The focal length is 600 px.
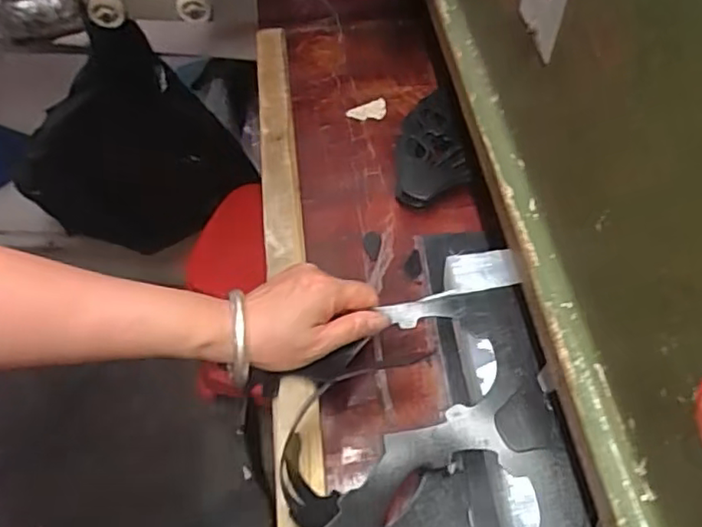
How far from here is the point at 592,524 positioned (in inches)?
14.60

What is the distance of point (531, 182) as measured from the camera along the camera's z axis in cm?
44.1

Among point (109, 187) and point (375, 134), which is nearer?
point (375, 134)

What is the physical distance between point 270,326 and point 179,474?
1.025 metres

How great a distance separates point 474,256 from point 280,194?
19.2 cm

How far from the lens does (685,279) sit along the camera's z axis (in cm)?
25.8

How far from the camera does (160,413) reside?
4.535 ft

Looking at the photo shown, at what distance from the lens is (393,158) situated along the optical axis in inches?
24.36

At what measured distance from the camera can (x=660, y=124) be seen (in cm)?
26.0

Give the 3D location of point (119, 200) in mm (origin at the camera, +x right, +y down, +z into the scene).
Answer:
(-401, -116, 1129)

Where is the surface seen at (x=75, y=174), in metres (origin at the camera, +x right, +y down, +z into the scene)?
(-0.452, -0.153, 1.073)

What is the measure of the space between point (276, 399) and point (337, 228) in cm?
17.4

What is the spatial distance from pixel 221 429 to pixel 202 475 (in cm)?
9.1

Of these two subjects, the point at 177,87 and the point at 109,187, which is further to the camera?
the point at 109,187

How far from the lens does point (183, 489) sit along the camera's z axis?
1327 millimetres

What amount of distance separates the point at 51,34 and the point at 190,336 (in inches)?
23.26

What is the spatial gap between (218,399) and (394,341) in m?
0.969

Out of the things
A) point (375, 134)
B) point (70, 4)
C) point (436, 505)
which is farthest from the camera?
point (70, 4)

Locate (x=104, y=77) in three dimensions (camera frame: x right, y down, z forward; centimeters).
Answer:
(-34.7, -27.0, 90.3)

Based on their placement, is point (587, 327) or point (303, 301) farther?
point (303, 301)

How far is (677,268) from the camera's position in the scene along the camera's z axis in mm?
264

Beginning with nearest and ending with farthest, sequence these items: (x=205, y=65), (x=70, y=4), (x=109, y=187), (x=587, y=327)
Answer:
(x=587, y=327) < (x=70, y=4) < (x=109, y=187) < (x=205, y=65)

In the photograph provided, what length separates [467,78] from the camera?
521mm
